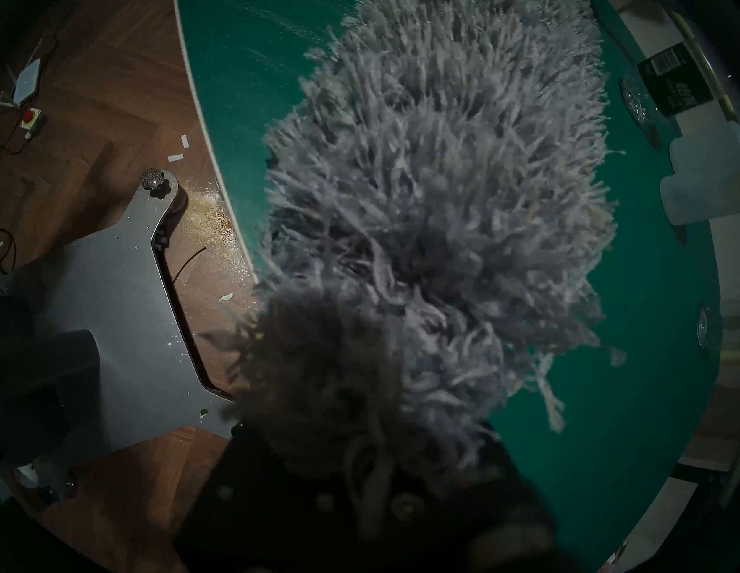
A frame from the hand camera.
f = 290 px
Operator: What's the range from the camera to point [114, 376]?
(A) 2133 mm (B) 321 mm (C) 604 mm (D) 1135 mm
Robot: (C) 604 mm
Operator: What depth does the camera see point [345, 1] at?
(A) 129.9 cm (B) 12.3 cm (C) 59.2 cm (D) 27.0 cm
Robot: (B) 12.3 cm
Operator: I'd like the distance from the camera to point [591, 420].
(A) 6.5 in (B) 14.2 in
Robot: (A) 6.5 in
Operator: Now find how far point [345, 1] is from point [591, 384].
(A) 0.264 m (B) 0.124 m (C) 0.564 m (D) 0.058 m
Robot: (A) 0.264 m
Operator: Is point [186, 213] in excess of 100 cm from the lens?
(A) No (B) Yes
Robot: (A) No
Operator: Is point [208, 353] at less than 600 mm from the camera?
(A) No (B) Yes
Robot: (A) No
